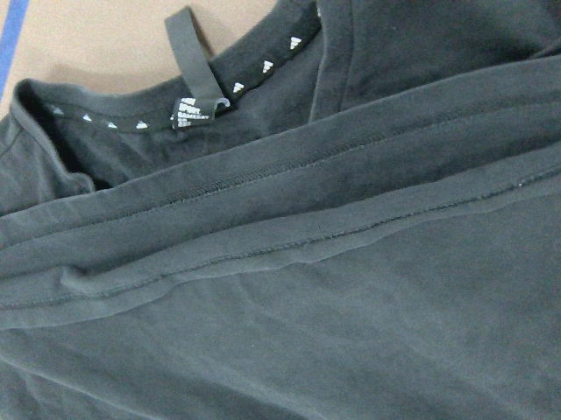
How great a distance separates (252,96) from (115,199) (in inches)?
3.37

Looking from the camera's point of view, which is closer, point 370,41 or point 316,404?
point 370,41

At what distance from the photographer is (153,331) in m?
0.223

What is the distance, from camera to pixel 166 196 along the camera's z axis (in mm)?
196

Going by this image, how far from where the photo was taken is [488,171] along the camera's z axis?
0.489ft

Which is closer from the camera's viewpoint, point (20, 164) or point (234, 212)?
point (234, 212)

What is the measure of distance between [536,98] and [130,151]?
0.634 feet

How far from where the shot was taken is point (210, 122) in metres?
0.205

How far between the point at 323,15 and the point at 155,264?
5.41 inches

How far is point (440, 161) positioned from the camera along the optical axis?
0.525ft

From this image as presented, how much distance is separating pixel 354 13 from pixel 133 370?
220 millimetres

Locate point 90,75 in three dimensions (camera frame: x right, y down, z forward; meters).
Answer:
(-0.106, -0.074, 0.225)

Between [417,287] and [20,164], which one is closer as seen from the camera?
[417,287]

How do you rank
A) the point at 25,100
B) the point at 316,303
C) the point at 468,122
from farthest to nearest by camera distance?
the point at 25,100 → the point at 316,303 → the point at 468,122

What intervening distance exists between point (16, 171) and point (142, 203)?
0.104 metres

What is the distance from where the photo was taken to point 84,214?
0.211 meters

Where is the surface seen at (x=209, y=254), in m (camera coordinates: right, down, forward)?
(-0.033, 0.021, 0.186)

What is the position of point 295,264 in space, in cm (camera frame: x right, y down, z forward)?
(0.6, 2.5, 18.1)

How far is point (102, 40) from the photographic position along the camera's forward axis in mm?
216

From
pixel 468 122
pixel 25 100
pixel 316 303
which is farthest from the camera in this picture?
pixel 25 100

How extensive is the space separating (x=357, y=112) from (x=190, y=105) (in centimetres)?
8.9

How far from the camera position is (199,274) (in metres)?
0.194

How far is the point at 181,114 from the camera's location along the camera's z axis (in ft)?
0.681
